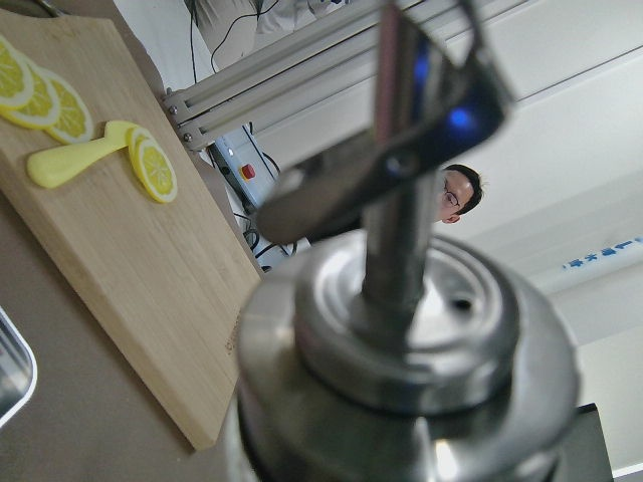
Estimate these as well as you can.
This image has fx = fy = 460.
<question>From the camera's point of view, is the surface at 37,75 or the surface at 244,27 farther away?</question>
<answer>surface at 244,27</answer>
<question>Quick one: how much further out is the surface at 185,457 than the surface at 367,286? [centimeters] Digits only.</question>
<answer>20.4</answer>
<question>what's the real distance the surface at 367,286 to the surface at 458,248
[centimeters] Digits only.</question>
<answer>3.8</answer>
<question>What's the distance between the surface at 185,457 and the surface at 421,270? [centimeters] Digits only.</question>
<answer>28.5</answer>
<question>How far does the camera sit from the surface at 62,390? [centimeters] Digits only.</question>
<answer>25.9</answer>
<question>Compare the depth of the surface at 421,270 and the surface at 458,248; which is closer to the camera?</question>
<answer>surface at 421,270</answer>
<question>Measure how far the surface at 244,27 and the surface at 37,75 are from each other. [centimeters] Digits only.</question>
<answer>122.9</answer>
